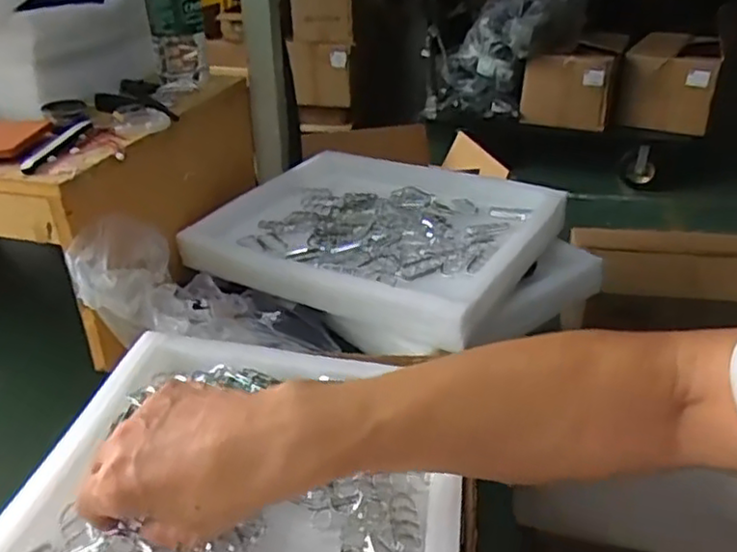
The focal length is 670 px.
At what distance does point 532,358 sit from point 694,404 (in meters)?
0.090

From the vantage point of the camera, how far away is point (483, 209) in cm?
79.2

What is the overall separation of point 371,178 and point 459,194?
133 mm

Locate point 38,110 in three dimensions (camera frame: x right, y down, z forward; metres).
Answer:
(-0.335, -0.168, 0.679)

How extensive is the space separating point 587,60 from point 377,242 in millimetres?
2312

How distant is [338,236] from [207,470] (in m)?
0.439

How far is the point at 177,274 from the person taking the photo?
76.3 centimetres

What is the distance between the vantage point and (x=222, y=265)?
0.730 metres

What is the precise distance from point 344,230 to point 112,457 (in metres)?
0.446

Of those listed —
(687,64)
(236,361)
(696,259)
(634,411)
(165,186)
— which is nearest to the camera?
(634,411)

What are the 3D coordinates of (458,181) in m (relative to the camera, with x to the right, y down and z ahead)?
(0.113, -0.118, 0.842)

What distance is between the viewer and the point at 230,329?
0.632 m

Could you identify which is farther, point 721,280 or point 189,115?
point 721,280

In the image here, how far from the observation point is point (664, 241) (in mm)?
1781

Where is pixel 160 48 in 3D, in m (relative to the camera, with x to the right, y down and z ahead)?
(-0.252, -0.276, 0.812)

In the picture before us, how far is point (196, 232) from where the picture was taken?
0.756 meters

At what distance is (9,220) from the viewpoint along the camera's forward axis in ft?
1.973

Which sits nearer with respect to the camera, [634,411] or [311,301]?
[634,411]

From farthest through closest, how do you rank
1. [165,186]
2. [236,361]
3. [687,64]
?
[687,64] > [165,186] > [236,361]

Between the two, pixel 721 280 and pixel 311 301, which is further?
pixel 721 280

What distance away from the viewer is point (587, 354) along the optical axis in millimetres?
373

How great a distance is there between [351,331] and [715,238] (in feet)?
4.725

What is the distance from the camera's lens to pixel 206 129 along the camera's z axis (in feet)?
2.612
